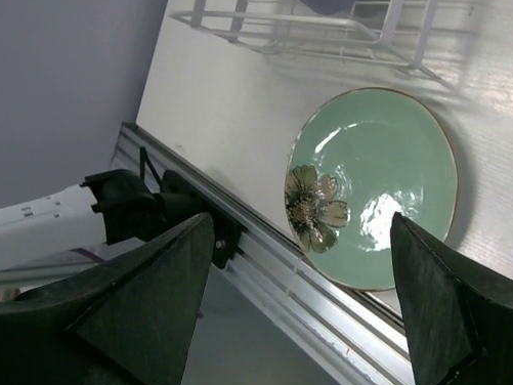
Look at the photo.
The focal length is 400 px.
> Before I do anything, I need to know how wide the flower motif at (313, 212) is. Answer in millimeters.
Approx. 60 mm.
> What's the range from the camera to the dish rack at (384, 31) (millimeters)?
Approx. 290 mm.
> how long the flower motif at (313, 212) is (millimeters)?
Approx. 97 mm.
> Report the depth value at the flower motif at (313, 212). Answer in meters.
Approx. 0.446 m.
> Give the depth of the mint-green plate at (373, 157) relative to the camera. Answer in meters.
Approx. 0.406 m.
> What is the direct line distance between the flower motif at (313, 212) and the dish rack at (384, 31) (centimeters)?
Approx. 21.9 cm.
